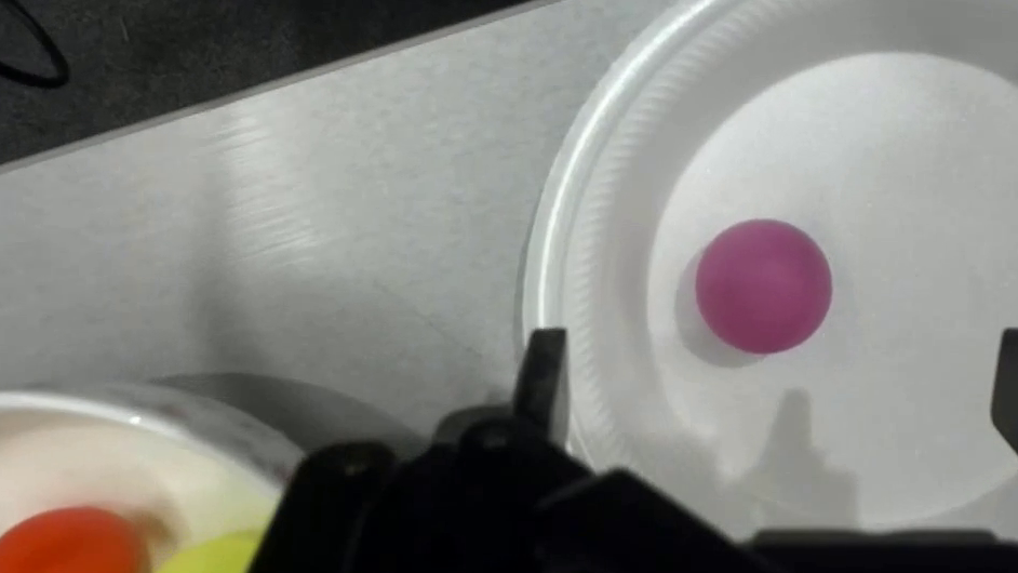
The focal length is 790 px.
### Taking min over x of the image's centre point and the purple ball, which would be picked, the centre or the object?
The centre

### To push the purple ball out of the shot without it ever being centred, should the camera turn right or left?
Left

